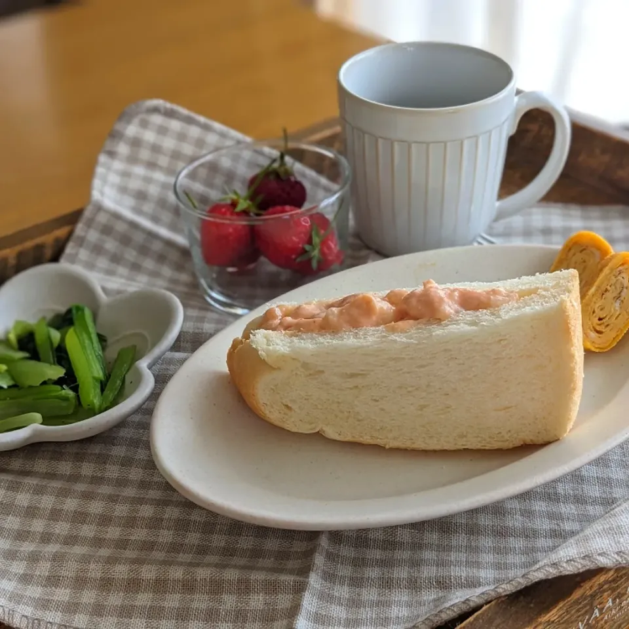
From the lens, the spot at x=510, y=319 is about 43.6cm away.
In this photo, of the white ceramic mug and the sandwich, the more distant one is the white ceramic mug.
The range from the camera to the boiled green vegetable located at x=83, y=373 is 49.5cm.
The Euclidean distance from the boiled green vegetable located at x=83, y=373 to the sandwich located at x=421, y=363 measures 14.2cm.
